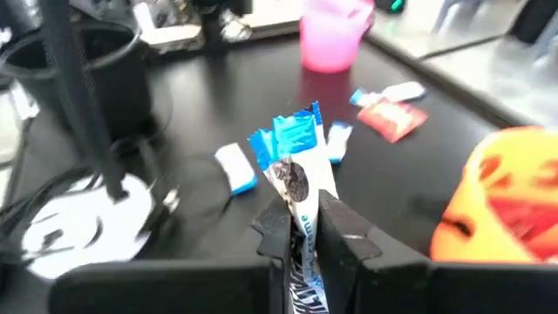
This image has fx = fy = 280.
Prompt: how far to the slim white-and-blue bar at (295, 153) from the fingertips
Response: 25 millimeters

